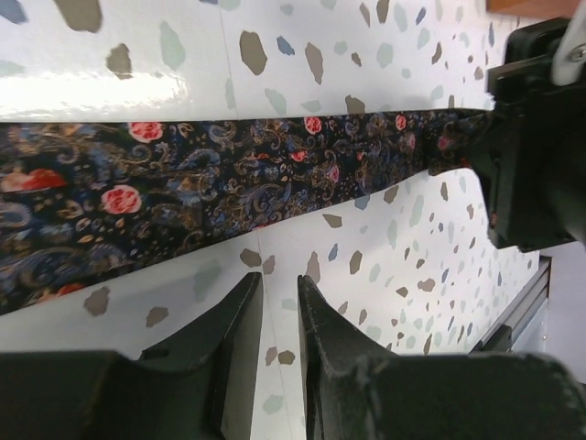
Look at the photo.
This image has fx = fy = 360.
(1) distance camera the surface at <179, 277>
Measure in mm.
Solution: 154 mm
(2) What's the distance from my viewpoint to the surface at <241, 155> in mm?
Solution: 161 mm
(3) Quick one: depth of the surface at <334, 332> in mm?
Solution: 86 mm
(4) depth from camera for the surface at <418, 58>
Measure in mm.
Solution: 258 mm
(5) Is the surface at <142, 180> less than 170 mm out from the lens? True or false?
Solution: true
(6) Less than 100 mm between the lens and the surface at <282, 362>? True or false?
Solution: false
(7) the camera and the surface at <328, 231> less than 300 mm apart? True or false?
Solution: true
